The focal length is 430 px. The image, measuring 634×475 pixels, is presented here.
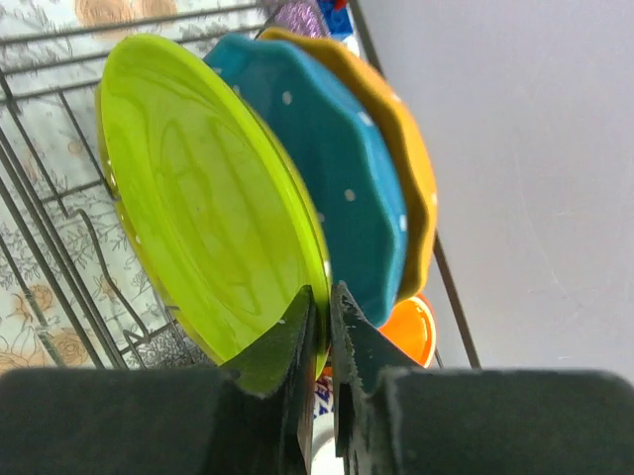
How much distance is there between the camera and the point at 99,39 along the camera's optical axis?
0.31 m

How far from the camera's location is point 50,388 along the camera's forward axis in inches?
1.34

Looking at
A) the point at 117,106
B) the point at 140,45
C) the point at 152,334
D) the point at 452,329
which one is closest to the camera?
the point at 140,45

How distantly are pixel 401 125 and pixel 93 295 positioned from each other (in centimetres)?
23.7

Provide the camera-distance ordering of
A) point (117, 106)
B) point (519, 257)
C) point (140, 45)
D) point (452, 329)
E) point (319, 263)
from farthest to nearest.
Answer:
point (452, 329) → point (519, 257) → point (117, 106) → point (140, 45) → point (319, 263)

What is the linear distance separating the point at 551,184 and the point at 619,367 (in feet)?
0.55

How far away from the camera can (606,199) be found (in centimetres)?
33.5

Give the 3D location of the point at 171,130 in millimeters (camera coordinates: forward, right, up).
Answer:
(191, -64, 47)

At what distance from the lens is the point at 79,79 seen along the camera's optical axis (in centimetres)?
30.1

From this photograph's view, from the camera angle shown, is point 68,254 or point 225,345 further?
point 68,254

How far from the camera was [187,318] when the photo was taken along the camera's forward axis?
0.750 ft

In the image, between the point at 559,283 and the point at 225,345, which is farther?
the point at 559,283

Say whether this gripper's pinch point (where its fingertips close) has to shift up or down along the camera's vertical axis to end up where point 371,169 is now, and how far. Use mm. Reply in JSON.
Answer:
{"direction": "up", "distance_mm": 50}

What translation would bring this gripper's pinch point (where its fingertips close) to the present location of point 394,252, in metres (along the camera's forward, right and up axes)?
(0.049, 0.034, 0.013)

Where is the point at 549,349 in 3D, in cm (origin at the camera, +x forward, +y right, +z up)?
(40.6, 22.5, -10.9)

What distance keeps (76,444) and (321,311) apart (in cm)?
9.2

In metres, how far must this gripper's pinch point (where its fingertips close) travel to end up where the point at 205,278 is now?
0.10

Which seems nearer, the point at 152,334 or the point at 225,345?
the point at 225,345

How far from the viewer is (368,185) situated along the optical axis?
19.3 centimetres

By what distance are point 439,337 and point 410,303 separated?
0.690 ft

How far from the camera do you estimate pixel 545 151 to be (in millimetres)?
363

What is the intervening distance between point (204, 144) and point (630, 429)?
0.18m

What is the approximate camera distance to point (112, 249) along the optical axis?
30.8 centimetres

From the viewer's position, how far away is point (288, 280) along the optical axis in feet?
0.57

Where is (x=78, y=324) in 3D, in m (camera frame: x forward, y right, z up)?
(0.293, -0.162, -0.059)

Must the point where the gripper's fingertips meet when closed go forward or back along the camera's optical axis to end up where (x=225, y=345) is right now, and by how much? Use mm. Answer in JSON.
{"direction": "forward", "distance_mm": 68}

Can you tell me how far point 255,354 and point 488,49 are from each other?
15.26 inches
